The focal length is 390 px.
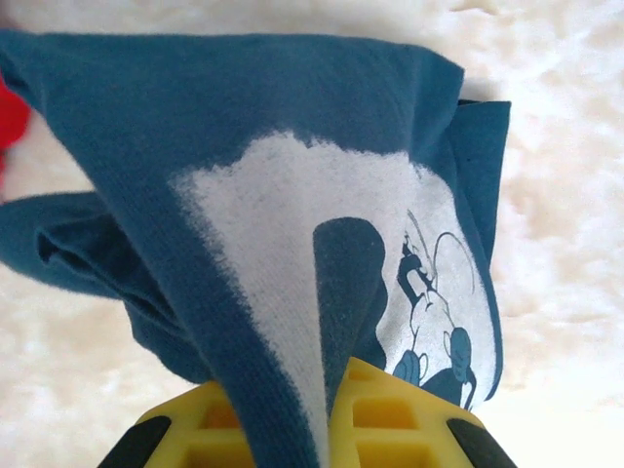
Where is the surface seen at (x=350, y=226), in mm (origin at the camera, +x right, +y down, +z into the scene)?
(10, -2, 82)

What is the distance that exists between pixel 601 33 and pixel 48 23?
1.185 ft

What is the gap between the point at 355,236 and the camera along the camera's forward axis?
0.270 ft

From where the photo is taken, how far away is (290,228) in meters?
0.065

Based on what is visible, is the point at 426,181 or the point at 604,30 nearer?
the point at 426,181

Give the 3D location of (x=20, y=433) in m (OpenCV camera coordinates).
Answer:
(-0.189, 0.130, 0.252)

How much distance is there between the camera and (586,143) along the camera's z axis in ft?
0.771

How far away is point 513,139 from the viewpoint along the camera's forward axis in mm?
238

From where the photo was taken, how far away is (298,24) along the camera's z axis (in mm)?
249

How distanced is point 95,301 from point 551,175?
0.994 feet

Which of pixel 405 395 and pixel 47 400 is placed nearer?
pixel 405 395

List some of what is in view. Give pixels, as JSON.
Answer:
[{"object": "blue cloth", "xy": [293, 194]}]

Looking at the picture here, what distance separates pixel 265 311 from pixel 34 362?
27.3 centimetres

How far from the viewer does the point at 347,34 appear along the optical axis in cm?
24.6

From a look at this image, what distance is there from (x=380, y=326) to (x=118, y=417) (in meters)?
0.219

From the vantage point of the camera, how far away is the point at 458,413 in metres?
0.065

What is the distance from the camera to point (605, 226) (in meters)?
0.233

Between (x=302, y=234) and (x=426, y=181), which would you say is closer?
(x=302, y=234)
